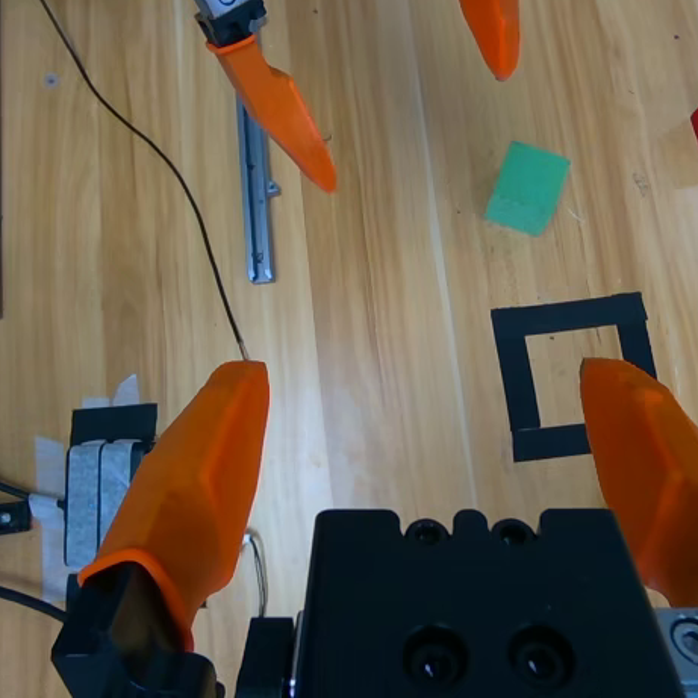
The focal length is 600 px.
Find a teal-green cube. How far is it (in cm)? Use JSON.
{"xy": [532, 176], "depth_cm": 37.5}
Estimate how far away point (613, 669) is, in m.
0.063
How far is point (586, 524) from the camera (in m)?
0.081
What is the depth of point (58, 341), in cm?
39.9
